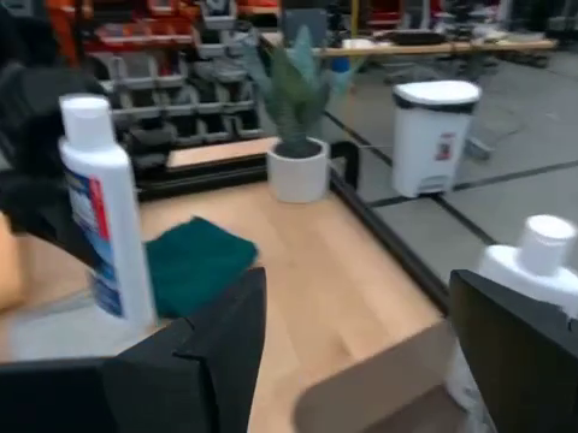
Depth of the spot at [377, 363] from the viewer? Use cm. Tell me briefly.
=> The spot at [377, 363] is at a depth of 27.8 cm.
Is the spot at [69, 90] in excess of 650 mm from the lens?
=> No
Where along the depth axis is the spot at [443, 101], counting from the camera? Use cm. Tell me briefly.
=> The spot at [443, 101] lies at roughly 192.4 cm from the camera.
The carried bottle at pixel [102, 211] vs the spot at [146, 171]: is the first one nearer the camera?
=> Yes
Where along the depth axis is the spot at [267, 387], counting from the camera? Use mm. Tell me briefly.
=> The spot at [267, 387] appears at a camera distance of 349 mm.
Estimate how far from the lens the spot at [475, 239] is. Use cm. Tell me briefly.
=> Along the camera's viewing axis, the spot at [475, 239] is 189.4 cm out.
